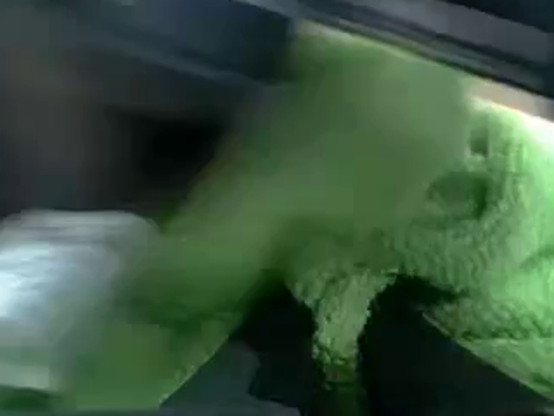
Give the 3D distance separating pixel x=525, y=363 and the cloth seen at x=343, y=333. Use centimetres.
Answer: 2.9
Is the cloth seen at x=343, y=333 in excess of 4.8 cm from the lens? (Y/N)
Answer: Y.
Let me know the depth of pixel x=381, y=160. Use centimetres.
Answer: 8.8
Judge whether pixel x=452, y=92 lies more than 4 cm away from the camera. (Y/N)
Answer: Y.
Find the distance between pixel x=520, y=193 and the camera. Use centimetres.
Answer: 9.0
